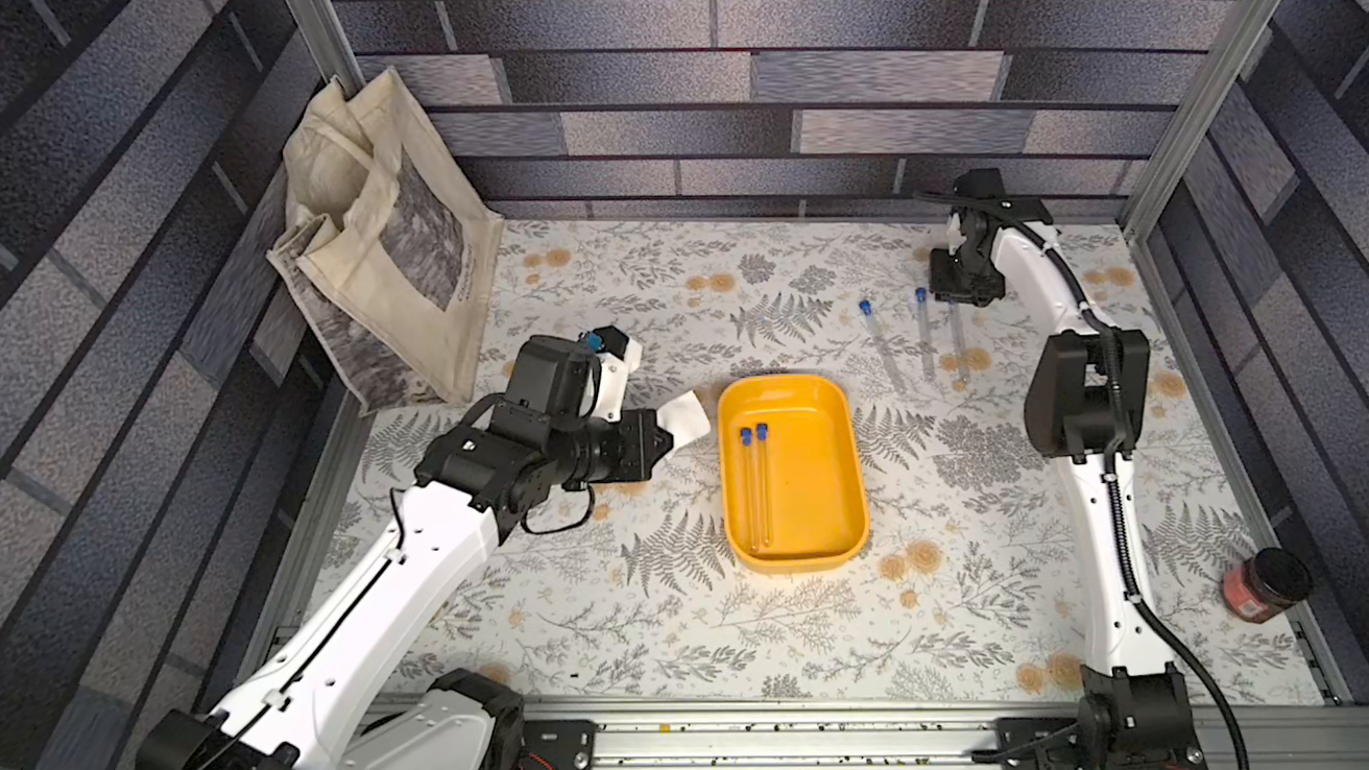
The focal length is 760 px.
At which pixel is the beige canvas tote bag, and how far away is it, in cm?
(387, 249), 91.9 cm
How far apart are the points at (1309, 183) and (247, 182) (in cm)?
123.3
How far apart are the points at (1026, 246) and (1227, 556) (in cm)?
45.2
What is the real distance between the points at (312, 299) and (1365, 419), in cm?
116.8
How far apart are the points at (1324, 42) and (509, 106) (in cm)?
103.7
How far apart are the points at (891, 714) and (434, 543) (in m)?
0.545
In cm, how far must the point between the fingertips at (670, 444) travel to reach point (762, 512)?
18.9
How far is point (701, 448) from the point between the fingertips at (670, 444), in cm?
19.0
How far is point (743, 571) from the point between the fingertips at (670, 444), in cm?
19.8
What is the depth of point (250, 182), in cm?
86.9
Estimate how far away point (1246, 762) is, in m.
0.721
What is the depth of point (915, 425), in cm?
100.0
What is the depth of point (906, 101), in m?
1.121
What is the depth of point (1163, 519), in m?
0.918
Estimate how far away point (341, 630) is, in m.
0.449
